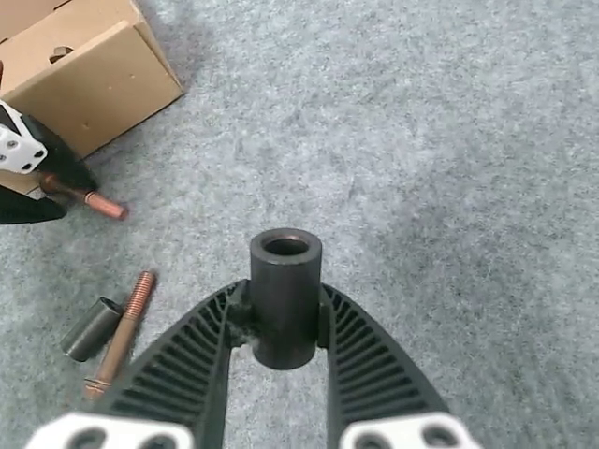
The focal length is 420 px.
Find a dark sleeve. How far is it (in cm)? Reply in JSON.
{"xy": [285, 271], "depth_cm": 10.9}
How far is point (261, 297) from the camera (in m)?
0.12
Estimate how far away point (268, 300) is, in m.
0.11
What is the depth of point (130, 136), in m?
0.31
